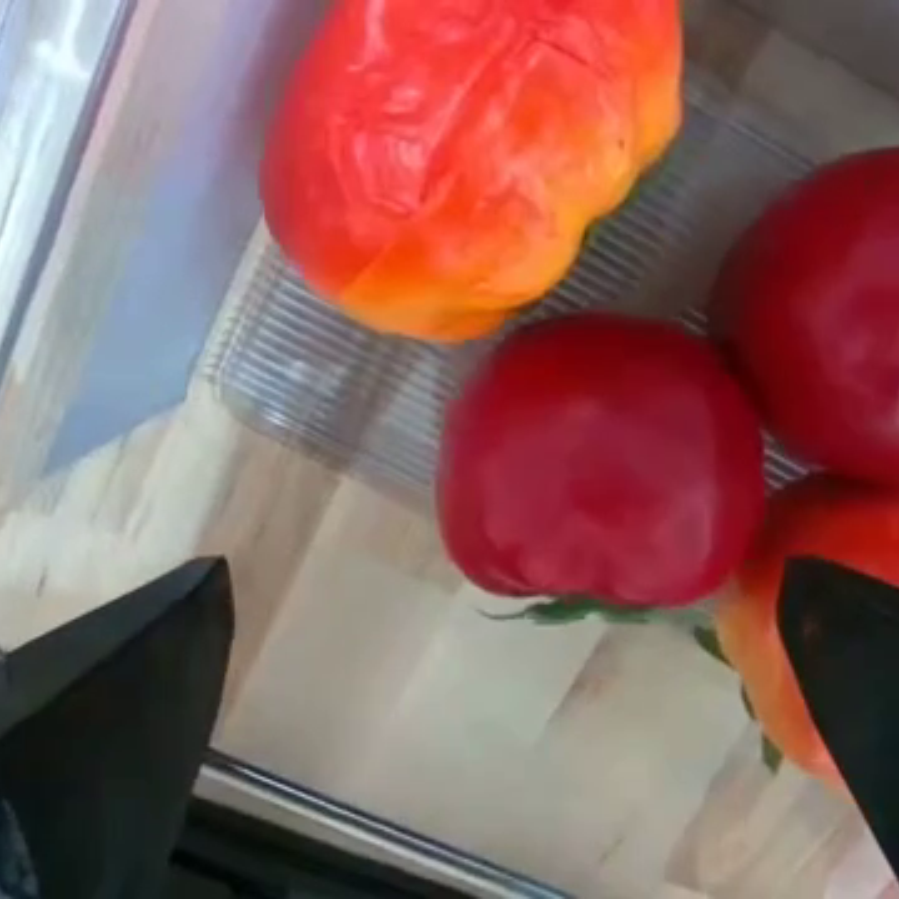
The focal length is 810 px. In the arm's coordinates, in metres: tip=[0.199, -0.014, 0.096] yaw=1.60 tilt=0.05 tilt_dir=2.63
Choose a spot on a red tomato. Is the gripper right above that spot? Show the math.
Red tomato: at (600, 483)
Where the gripper would land: (482, 495)
Gap right in the picture ~ 0.020 m
Gap up in the picture ~ 0.004 m
Picture right, in the arm's axes = (cos(yaw), sin(yaw)) = (cos(1.60), sin(1.60)) = (-0.029, 1.000)
Picture up, in the arm's axes = (-sin(yaw), cos(yaw)) = (-1.000, -0.029)
Move = gap right * picture right + gap up * picture up = 0.020 * (-0.029, 1.000) + 0.004 * (-1.000, -0.029) = (-0.005, 0.020) m
Target = tip + move = (0.199, -0.014) + (-0.005, 0.020) = (0.194, 0.006) m
Length of the move = sqrt((-0.005)**2 + 0.020**2) = 0.021 m
Lined up (within 0.02 m)? 0.021 >= 0.02, so no
